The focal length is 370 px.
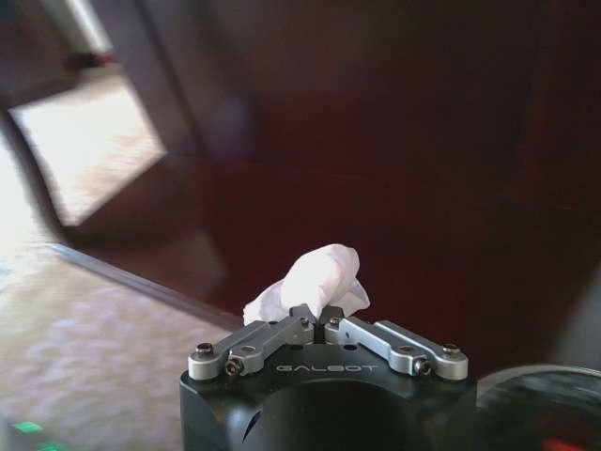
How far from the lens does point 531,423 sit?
31.9 cm

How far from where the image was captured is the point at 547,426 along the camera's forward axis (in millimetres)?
322

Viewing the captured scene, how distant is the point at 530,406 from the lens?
0.306 metres
